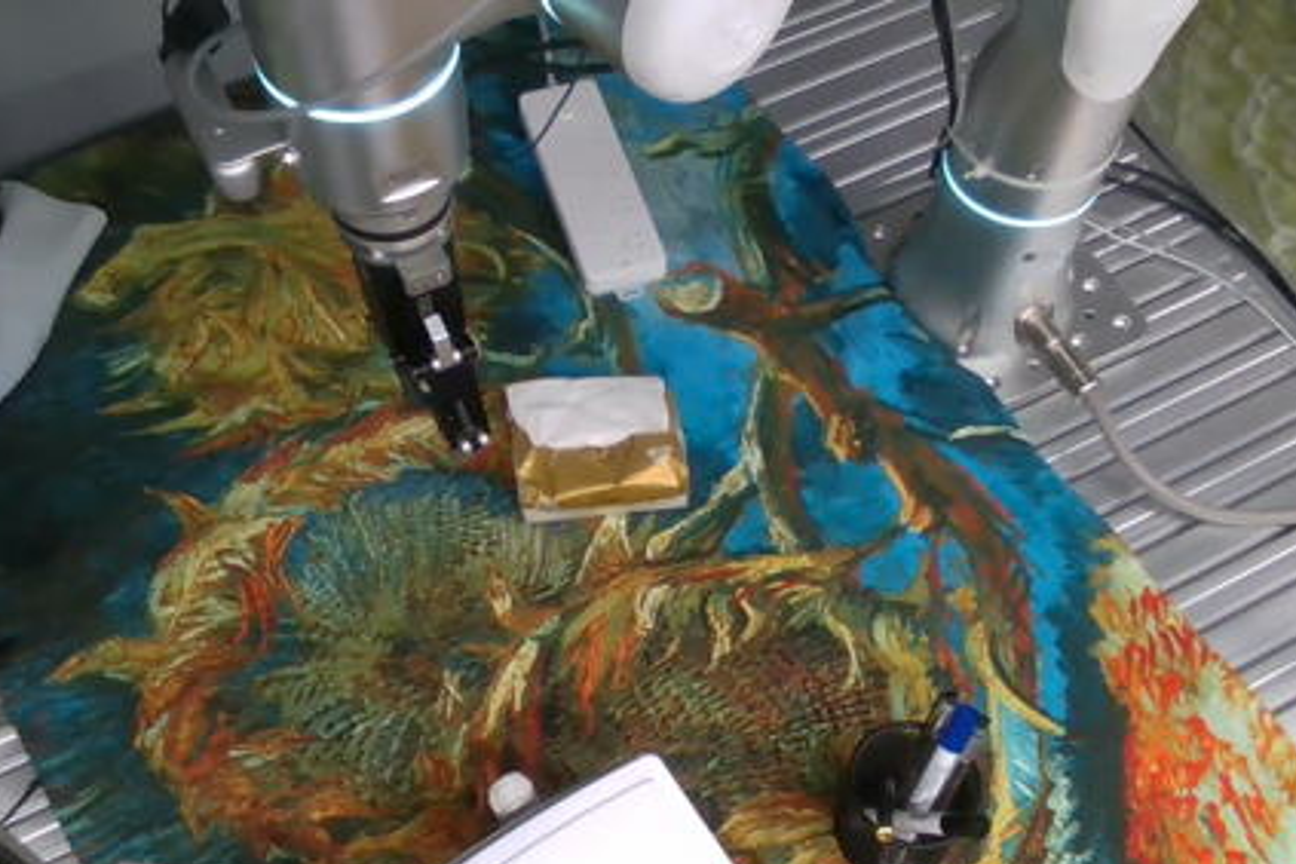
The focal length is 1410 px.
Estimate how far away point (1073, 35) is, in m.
0.909
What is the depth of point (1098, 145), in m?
1.016
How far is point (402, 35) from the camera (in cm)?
64.8
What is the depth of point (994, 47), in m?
0.993
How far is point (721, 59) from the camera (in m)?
0.646
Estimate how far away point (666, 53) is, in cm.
62.3
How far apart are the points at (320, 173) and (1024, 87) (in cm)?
51.3
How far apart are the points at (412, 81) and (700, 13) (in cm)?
14.8
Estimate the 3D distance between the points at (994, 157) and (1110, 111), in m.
0.087
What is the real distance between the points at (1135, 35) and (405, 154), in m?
0.501
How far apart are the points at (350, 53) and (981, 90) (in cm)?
53.6
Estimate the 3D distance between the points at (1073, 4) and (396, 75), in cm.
46.1
